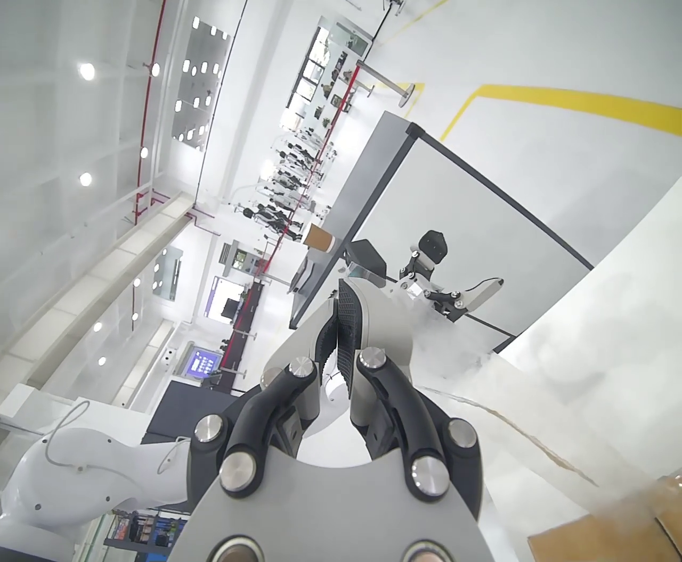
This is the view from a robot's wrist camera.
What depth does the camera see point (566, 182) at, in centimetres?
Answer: 108.1 cm
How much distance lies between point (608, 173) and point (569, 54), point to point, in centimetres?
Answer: 92.0 cm
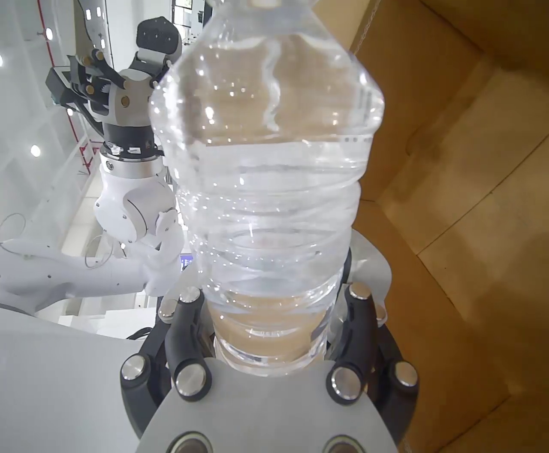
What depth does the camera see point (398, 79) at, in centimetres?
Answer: 20.8 cm
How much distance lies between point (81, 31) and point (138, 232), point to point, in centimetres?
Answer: 22.0 cm
